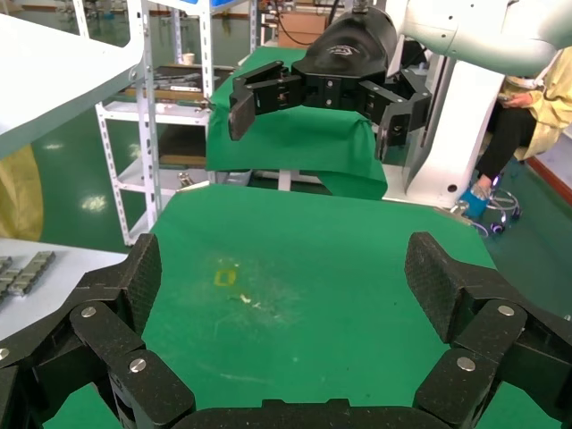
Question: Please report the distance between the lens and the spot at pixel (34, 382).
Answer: 4 inches.

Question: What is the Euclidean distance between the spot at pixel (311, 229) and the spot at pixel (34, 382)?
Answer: 25 inches.

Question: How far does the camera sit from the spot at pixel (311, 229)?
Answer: 28 inches.

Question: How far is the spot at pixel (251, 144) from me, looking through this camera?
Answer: 48 inches.

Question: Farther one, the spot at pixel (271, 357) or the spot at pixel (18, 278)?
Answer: The spot at pixel (18, 278).

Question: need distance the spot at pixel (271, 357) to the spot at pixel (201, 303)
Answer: 5 inches.

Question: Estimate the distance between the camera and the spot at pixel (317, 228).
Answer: 28 inches.

